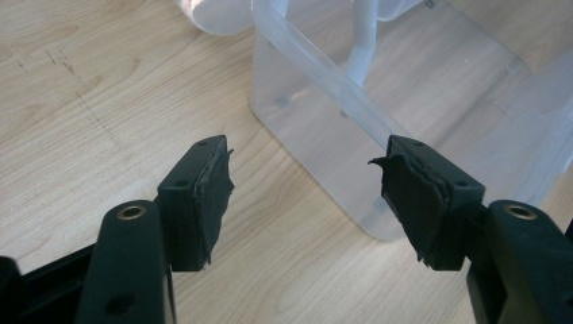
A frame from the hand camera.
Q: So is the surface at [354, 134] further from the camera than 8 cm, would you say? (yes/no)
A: Yes.
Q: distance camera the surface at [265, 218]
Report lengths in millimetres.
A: Somewhere near 211 mm.
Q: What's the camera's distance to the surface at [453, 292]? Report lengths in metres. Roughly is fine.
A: It's about 0.22 m away.
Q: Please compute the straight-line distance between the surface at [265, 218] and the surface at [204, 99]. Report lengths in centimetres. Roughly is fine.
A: My estimate is 11 cm.
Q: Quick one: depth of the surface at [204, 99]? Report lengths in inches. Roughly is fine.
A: Maybe 10 in.
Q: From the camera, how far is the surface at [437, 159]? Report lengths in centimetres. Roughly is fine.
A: Looks like 9 cm.
